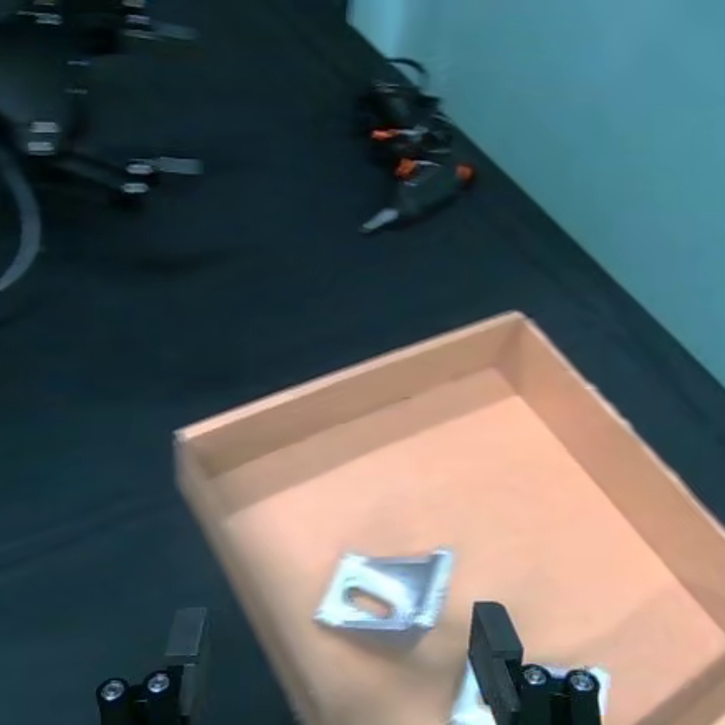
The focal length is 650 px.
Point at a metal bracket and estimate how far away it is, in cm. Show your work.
Pixel: (386, 596)
Edges: (375, 634), (390, 558)
Span in the image = √((390 - 375)² + (634 - 558)²) = 77 px
True span ≈ 3.3 cm
Distance from the camera = focal length × true span / span in the image = 650 × 3.3 / 77 = 27.9 cm
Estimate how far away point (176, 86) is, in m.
0.510
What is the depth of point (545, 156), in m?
0.812
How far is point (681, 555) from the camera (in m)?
0.311
